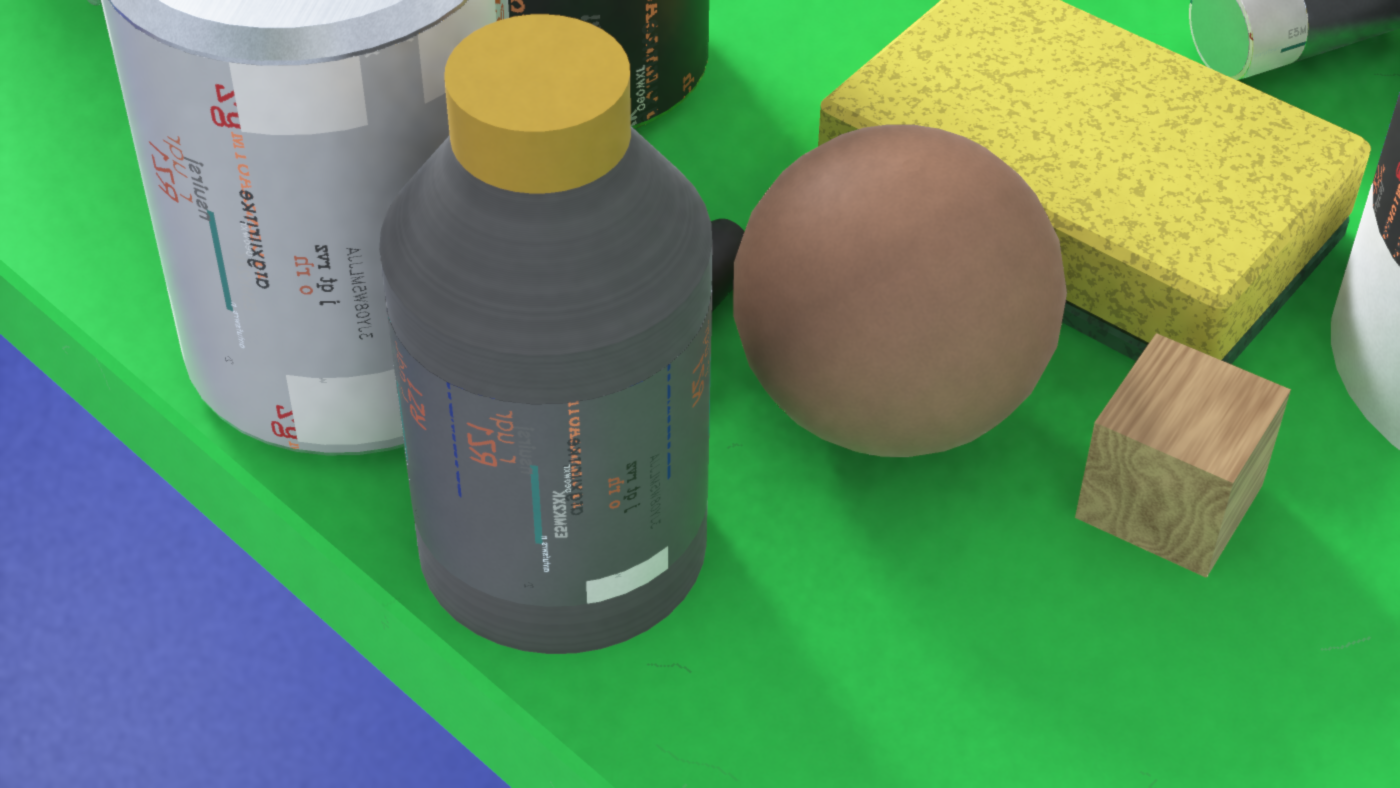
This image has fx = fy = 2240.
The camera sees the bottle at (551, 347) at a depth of 368 millimetres.
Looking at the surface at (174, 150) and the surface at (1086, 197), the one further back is the surface at (1086, 197).
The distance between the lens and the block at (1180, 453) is 427 millimetres.
